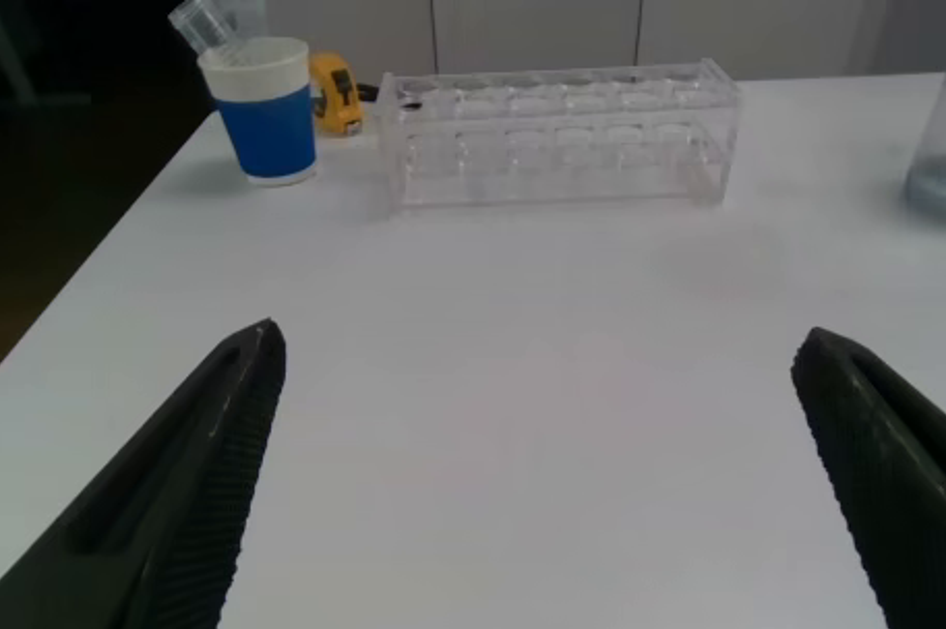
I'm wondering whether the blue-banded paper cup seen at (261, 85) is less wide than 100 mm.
Yes

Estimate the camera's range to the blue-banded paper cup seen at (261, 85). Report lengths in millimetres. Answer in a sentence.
From where the picture was taken, the blue-banded paper cup seen at (261, 85) is about 464 mm away.

